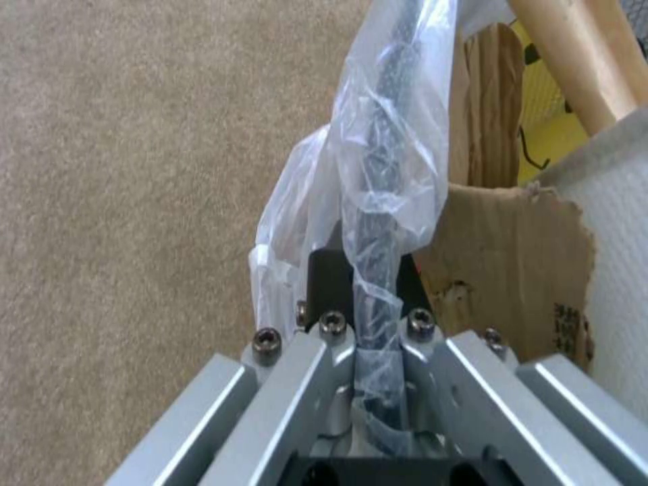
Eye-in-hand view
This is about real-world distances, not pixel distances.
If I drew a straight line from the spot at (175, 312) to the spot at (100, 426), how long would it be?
99 millimeters
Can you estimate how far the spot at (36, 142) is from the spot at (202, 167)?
182 millimeters
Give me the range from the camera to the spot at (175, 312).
341 millimeters
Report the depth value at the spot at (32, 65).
392 millimeters
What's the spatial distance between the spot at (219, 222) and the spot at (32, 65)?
272 millimeters
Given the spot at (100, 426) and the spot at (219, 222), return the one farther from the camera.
The spot at (219, 222)
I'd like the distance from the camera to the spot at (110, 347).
321 millimeters
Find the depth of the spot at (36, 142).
366 millimeters
